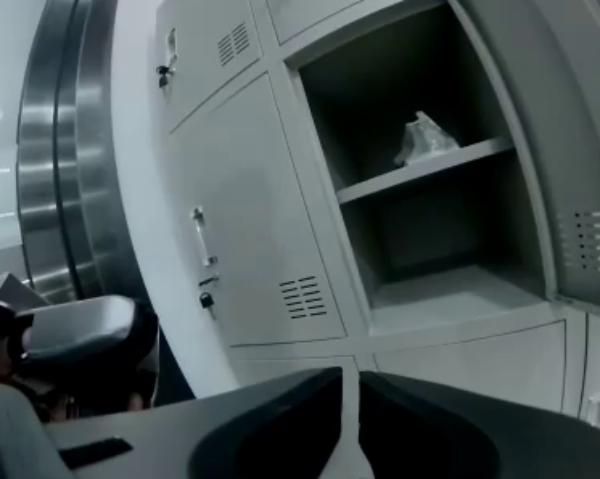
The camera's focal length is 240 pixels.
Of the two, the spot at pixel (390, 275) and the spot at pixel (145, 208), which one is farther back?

the spot at pixel (390, 275)

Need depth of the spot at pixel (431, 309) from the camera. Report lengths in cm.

~32.5 cm

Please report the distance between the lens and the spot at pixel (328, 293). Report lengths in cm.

~34.4 cm

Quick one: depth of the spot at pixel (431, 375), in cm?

~27.7 cm

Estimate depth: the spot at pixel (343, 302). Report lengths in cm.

~33.4 cm

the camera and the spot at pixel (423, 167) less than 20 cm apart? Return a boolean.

false

